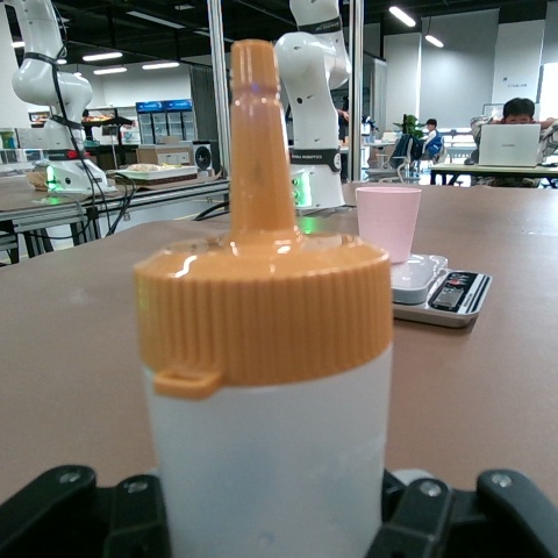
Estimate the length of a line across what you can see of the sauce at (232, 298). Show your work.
Actual size ≈ 4.8 cm
Edge pixels: (136, 298), (390, 298)
Size in the image = 390 - 136 = 254 px
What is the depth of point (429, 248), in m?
0.754
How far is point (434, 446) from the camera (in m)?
0.274
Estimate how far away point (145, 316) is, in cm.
8.2
